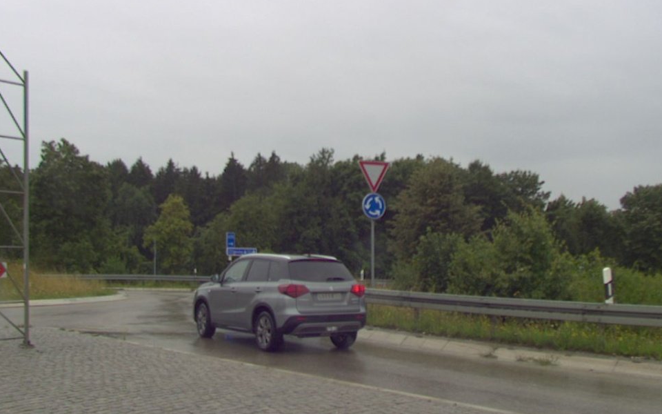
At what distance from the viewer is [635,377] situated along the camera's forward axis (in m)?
10.2

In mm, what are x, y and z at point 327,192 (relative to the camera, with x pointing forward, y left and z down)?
(64764, 276, -1245)

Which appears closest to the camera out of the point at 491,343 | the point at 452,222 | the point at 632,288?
the point at 491,343

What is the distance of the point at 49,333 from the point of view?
36.0 feet

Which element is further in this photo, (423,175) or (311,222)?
(311,222)

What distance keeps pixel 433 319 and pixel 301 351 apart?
3.57m

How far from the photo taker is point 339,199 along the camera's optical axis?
61814 millimetres

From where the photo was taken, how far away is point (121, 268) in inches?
2001

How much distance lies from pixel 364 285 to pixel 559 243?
25.5 feet

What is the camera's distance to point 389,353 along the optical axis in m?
14.1

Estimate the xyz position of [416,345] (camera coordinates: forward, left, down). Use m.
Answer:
(12.26, -1.54, 2.41)

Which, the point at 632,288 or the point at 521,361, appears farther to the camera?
the point at 632,288

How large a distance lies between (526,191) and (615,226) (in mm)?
12768

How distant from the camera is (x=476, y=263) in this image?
18.6m

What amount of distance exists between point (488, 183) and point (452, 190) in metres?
39.9

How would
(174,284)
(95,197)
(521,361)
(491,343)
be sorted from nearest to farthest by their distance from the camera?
(521,361), (491,343), (174,284), (95,197)

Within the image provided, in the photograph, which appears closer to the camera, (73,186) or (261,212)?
(73,186)

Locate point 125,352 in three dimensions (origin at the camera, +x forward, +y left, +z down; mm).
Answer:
(8743, 2666, 1839)

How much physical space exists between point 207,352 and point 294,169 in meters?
55.8

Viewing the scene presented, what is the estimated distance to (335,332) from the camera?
11323 millimetres

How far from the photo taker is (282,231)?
6174cm

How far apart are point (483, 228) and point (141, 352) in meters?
23.4

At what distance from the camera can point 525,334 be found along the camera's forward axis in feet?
38.4
